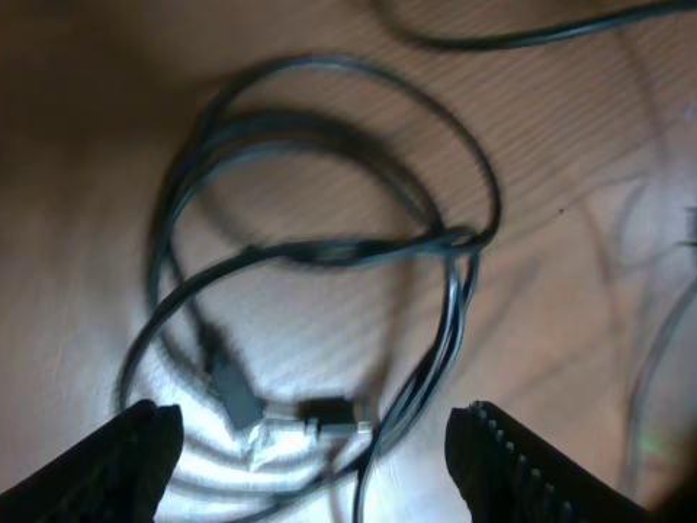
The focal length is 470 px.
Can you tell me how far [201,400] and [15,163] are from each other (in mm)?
110

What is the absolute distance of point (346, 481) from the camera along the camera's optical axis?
8.58 inches

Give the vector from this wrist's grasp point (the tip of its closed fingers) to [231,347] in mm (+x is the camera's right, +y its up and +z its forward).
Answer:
(-40, -1, 94)

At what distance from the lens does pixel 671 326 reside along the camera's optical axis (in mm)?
296

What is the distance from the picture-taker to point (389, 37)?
202 mm

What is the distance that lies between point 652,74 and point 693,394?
19.9cm

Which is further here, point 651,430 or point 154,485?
point 651,430

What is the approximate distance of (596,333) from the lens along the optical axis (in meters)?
0.271

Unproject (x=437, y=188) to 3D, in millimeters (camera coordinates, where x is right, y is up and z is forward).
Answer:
(41, 34, 220)

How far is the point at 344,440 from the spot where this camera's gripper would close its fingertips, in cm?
13.0

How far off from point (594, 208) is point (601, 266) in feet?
0.108

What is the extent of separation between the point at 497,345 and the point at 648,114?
0.154 metres

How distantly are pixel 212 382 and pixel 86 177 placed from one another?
9.0 cm

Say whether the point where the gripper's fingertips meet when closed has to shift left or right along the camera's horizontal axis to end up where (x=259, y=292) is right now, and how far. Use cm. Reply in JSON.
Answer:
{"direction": "left", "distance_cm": 2.9}

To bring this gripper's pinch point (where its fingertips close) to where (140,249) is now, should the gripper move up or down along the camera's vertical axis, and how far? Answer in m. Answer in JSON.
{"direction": "up", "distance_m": 0.038}

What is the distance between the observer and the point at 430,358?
229mm

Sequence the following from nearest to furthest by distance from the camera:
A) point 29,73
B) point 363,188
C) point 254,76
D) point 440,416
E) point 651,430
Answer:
point 29,73, point 254,76, point 363,188, point 440,416, point 651,430

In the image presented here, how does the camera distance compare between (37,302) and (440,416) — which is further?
(440,416)

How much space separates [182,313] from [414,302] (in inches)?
4.09

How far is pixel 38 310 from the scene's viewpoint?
0.159 m

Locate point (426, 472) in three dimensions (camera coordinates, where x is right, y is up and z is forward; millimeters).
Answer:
(38, -105, 236)

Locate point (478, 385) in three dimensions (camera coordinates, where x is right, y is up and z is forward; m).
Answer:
(0.065, -0.063, 0.242)

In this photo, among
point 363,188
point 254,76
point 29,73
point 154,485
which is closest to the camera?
point 154,485

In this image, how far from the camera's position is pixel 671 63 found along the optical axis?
27.2 centimetres

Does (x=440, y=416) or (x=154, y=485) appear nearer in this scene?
(x=154, y=485)

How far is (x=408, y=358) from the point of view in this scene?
22.4 centimetres

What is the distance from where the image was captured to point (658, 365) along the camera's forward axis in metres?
0.296
